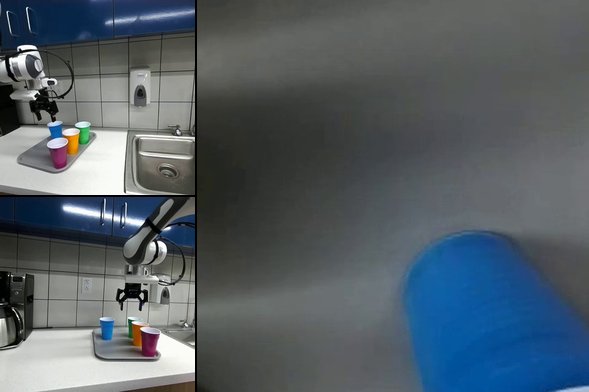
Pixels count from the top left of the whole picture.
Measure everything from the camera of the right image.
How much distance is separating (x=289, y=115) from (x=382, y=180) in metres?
0.052

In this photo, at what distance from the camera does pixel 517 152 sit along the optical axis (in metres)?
0.398

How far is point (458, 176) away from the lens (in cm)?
39.9

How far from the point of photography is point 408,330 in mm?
440

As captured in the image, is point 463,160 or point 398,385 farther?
point 398,385

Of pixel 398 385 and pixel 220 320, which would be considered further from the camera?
pixel 398 385

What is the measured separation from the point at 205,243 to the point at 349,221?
6.5 centimetres

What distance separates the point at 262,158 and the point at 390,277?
3.42 inches

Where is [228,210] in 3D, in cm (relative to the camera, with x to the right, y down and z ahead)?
(-7.1, 0.6, 38.7)

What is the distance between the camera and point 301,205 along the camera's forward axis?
0.392m

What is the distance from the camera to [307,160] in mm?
382

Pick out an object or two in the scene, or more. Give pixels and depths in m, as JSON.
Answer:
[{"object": "blue cup", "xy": [494, 331], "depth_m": 0.347}]

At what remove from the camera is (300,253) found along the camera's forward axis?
405mm

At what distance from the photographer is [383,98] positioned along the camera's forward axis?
14.70 inches

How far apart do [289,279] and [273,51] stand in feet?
0.370

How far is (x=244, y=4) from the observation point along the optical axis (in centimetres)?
34.0

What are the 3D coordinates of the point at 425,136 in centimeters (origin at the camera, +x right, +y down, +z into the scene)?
(1.3, -2.5, 38.6)
